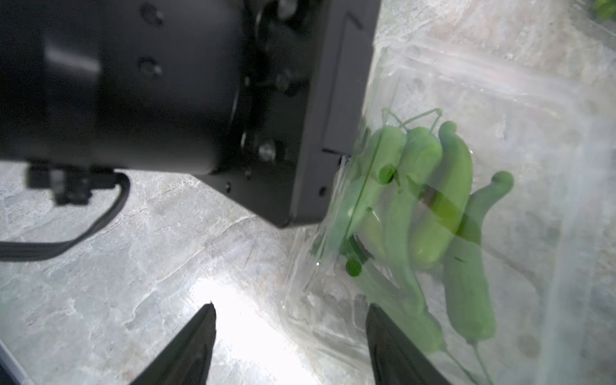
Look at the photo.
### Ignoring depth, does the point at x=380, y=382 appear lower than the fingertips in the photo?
Yes

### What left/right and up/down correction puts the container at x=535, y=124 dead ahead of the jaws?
Right 20.4 cm, up 5.4 cm

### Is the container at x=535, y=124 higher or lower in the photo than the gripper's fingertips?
Higher

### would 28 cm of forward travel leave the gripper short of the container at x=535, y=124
No

